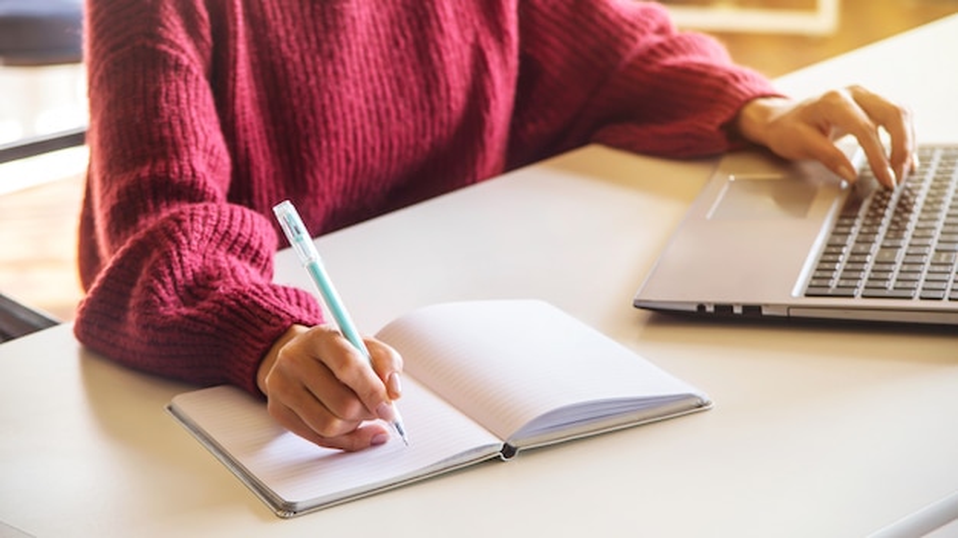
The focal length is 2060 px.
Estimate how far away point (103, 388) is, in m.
1.143
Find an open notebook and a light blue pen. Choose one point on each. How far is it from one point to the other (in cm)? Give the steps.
Open notebook: pixel (450, 402), depth ≈ 108.2 cm
Light blue pen: pixel (325, 286), depth ≈ 104.1 cm
Offset in the image plane ≈ 8.8 cm
Depth offset = 108.2 - 104.1 = 4.1 cm
Distance = sqrt(offset in the image plane^2 + depth offset^2) = sqrt(8.8^2 + 4.1^2) = 9.7 cm
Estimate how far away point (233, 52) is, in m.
1.357
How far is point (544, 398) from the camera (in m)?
1.048
